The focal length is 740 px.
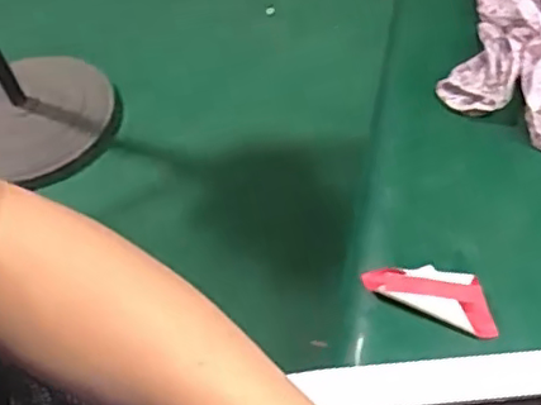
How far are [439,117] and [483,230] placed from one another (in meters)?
0.142

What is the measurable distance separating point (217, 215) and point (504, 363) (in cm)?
113.5

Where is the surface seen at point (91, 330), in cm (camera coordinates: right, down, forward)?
(-6.6, 4.8, 28.9)

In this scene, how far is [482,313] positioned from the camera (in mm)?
570

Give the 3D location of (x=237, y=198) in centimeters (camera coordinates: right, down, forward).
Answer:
(-6.5, -1.0, 153.1)

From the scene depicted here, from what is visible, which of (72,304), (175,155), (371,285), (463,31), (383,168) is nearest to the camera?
(72,304)

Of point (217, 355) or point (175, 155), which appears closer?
point (217, 355)

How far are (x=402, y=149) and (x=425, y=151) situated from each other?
0.023 m

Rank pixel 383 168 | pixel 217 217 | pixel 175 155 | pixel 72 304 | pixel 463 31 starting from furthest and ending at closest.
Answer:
pixel 175 155 → pixel 217 217 → pixel 463 31 → pixel 383 168 → pixel 72 304

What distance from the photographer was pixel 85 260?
0.994 feet

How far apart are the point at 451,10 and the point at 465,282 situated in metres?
0.352

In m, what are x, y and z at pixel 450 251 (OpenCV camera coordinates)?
(0.152, 0.042, 0.614)

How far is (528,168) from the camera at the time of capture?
653 millimetres

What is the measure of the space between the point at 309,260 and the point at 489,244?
0.820 m

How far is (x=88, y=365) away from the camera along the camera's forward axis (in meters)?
0.292

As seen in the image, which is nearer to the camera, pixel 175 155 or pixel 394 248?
pixel 394 248

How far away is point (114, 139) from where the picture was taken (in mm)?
1764

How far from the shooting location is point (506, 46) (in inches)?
28.30

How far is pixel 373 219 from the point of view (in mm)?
637

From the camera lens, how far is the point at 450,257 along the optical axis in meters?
0.610

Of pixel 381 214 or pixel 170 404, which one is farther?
pixel 381 214

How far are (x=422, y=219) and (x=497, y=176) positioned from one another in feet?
0.282

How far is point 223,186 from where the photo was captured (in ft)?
5.106
